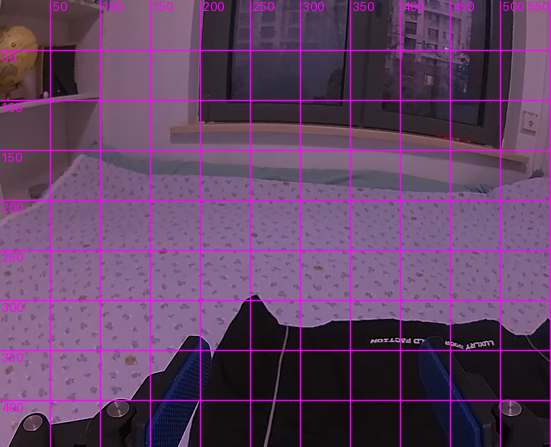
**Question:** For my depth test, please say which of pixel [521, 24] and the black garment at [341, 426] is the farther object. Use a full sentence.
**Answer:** Of the two, pixel [521, 24] and the black garment at [341, 426], the farther is pixel [521, 24].

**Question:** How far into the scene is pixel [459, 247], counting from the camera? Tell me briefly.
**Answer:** The camera is separated from pixel [459, 247] by 75.7 centimeters.

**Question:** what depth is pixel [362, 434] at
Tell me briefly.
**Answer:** The scene depth at pixel [362, 434] is 26.1 centimeters.

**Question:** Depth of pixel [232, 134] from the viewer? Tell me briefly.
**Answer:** The scene depth at pixel [232, 134] is 113.6 centimeters.

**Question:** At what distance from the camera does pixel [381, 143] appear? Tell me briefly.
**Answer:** The depth of pixel [381, 143] is 109.4 centimeters.

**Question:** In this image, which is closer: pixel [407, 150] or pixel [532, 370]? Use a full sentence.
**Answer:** In the depth comparison of pixel [407, 150] and pixel [532, 370], the closer one is pixel [532, 370].

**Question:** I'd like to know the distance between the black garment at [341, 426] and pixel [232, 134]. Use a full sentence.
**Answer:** The estimated distance from pixel [232, 134] to the black garment at [341, 426] is 102.6 centimeters.

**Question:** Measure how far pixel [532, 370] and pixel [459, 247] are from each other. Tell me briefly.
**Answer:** The estimated distance from pixel [459, 247] to pixel [532, 370] is 49.7 centimeters.

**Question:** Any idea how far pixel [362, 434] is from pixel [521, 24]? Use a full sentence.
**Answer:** Taking depth into account, pixel [362, 434] and pixel [521, 24] are 143.5 centimeters apart.

